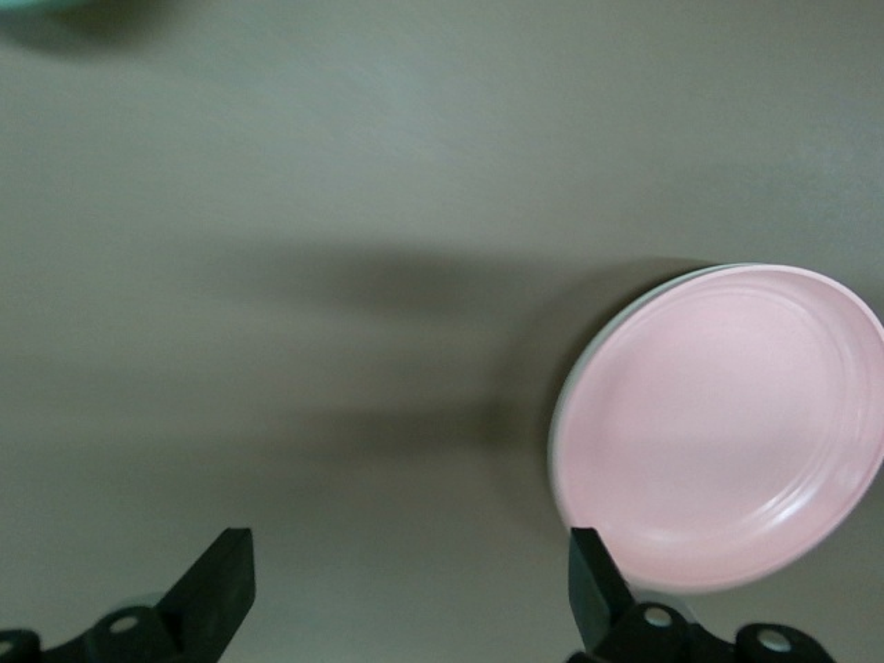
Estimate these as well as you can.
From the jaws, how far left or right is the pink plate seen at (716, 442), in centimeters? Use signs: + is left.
-17.1

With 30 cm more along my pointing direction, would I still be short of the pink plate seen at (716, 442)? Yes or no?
No.

